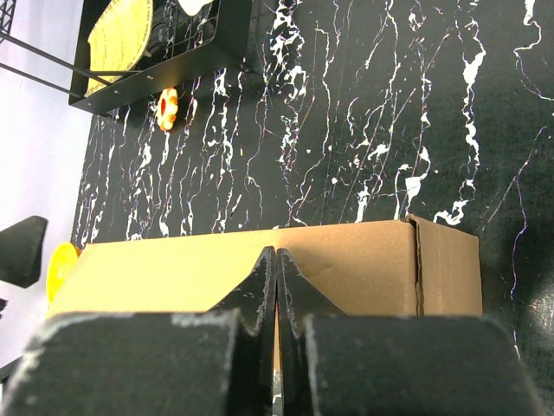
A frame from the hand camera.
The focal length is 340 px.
### Please tell me the depth of point (99, 301) as seen from the camera. Use millimeters. Digits only.
221

### Please tell me the depth of point (80, 266) as seen from the camera. Use millimeters. Digits only.
254

### Please tell me the depth of point (63, 177) as seen from the camera. Use millimeters. Digits only.
704

